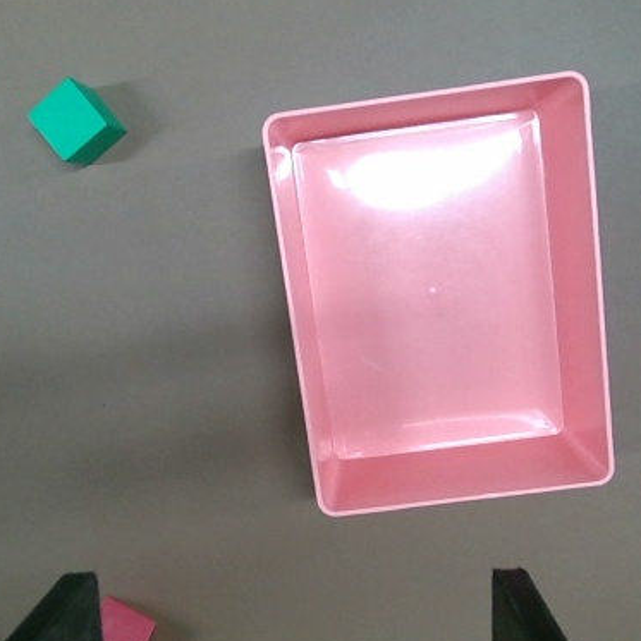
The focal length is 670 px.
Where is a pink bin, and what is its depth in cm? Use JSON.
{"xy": [437, 210], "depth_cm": 59.5}
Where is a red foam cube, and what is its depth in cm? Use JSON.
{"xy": [128, 631], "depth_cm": 64.8}
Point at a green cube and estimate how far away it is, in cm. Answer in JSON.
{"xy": [74, 121], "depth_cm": 54.2}
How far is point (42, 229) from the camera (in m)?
0.61
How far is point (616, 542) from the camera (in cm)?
64.8
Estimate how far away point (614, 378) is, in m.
0.62
